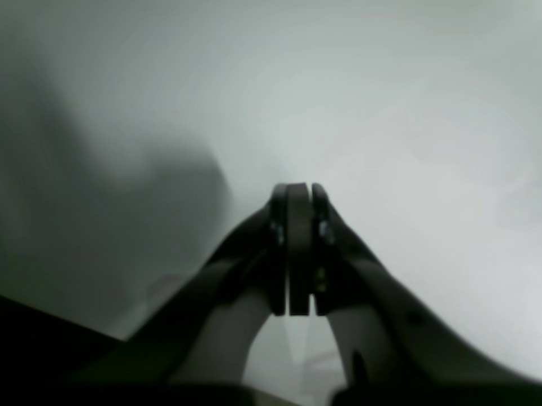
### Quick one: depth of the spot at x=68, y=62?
23.2 centimeters

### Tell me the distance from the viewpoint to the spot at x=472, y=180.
15.6 centimeters

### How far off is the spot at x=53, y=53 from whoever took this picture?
23.2 centimeters

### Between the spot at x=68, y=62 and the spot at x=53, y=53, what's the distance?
1.2 centimeters

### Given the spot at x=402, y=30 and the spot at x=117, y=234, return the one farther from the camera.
the spot at x=117, y=234

